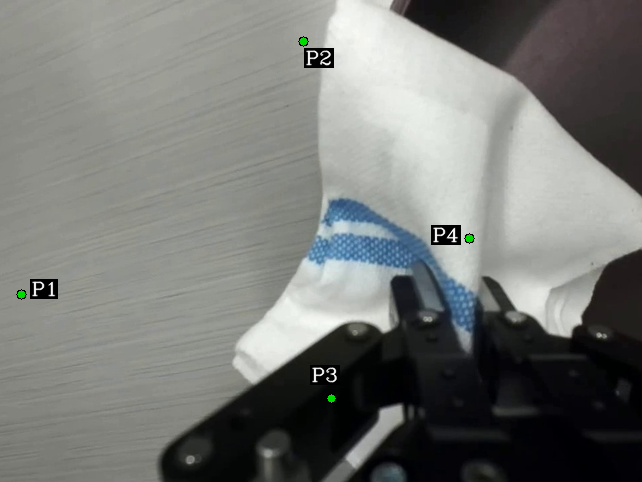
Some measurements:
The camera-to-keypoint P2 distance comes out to 25.8 cm.
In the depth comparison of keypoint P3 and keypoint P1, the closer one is keypoint P3.
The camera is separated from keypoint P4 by 14.7 cm.
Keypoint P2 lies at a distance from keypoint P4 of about 16.1 cm.
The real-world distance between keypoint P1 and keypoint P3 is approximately 31.7 cm.
